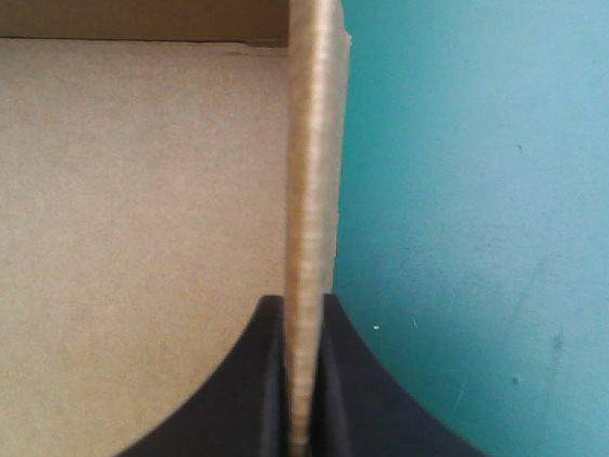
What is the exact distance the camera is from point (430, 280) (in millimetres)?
414

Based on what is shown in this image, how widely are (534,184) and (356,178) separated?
0.456ft

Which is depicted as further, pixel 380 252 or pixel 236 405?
pixel 380 252

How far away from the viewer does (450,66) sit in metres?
0.459

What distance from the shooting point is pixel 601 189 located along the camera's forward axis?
15.28 inches

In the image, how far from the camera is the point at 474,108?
0.440 meters

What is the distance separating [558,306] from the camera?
378 mm

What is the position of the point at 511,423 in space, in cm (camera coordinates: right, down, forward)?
(13.6, 12.7, 36.8)

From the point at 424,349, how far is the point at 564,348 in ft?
0.300

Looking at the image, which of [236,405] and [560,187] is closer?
[236,405]

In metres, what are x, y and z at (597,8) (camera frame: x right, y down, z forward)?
(0.234, -0.176, 0.428)

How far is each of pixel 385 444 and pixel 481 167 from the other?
38.6 cm

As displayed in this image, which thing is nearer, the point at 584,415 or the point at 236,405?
the point at 236,405

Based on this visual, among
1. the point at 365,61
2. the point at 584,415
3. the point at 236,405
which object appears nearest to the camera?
the point at 236,405

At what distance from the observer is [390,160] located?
45.4 cm

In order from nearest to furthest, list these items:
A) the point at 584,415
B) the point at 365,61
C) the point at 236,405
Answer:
1. the point at 236,405
2. the point at 584,415
3. the point at 365,61

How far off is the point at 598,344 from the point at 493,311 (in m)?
0.066

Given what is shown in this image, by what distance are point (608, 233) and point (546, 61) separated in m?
0.147

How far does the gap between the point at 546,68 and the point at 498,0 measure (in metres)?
0.081

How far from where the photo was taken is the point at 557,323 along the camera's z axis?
1.231 feet

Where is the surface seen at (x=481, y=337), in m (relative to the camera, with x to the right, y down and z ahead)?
(0.124, 0.077, 0.390)

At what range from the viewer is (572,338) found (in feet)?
1.212

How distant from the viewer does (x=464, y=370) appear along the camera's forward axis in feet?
1.274
